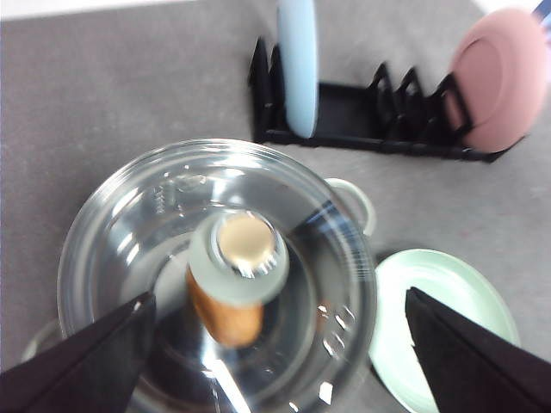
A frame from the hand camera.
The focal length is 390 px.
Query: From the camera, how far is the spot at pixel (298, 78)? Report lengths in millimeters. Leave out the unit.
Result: 410
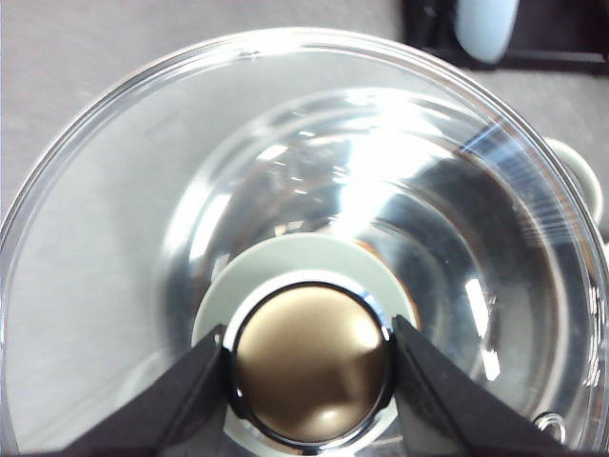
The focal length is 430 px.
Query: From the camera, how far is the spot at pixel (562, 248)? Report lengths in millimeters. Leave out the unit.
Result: 181
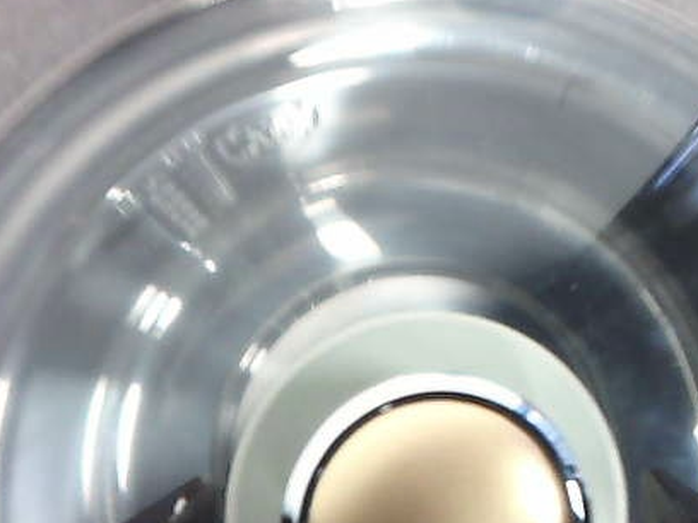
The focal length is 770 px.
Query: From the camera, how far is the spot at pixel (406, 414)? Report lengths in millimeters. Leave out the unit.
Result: 112
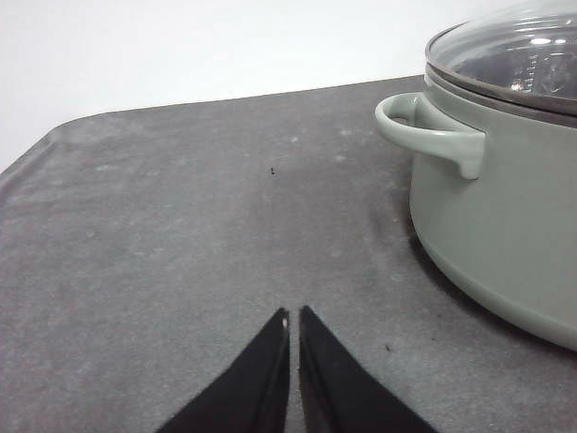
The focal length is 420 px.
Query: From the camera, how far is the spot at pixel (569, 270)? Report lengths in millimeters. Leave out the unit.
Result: 196
